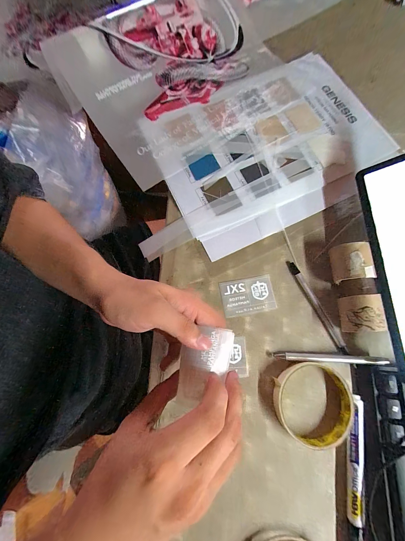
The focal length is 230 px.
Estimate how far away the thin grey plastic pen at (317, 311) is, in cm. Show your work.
Opposite edges: (288, 261), (346, 354)
True size parallel to the image plane ≈ 13.7 cm
Size in the image = sqrt((346 - 288)^2 + (354 - 261)^2) = 110 px
Distance = focal length * true size / size in the image = 230 * 13.7 / 110 = 28.6 cm
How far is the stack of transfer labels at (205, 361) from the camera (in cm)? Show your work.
Opposite edges: (204, 326), (193, 407)
True size parallel to the image plane ≈ 7.0 cm
Size in the image = sqrt((204 - 193)^2 + (407 - 326)^2) = 82 px
Distance = focal length * true size / size in the image = 230 * 7.0 / 82 = 19.6 cm
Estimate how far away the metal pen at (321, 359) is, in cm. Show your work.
Opposite edges: (269, 355), (389, 361)
True size parallel to the image plane ≈ 14.0 cm
Size in the image = sqrt((389 - 269)^2 + (361 - 355)^2) = 120 px
Distance = focal length * true size / size in the image = 230 * 14.0 / 120 = 26.8 cm
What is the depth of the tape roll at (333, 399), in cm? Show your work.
Opposite edges: (313, 362), (313, 449)
True size parallel to the image plane ≈ 9.5 cm
Size in the image = 449 - 362 = 87 px
Distance = focal length * true size / size in the image = 230 * 9.5 / 87 = 25.1 cm
